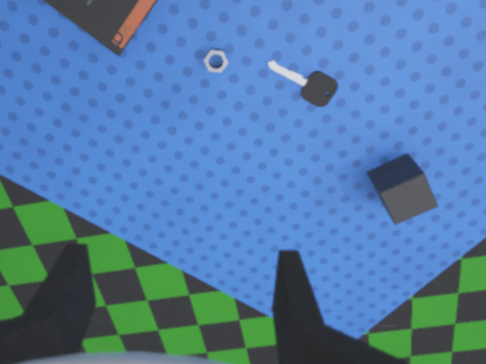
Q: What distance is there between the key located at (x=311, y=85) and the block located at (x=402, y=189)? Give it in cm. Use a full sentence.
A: The vector from the key located at (x=311, y=85) to the block located at (x=402, y=189) has a length of 10.9 centimeters.
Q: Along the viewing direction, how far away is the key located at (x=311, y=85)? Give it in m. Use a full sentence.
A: The distance from the camera to the key located at (x=311, y=85) is 0.334 meters.
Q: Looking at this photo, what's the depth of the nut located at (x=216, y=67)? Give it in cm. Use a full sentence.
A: From the lens, the nut located at (x=216, y=67) is about 32.2 centimeters away.
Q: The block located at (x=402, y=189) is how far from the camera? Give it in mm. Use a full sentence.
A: The camera is separated from the block located at (x=402, y=189) by 346 millimeters.
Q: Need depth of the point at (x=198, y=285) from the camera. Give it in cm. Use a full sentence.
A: The distance between the lens and the point at (x=198, y=285) is 44.2 centimeters.
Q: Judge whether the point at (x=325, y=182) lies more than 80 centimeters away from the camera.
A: No.
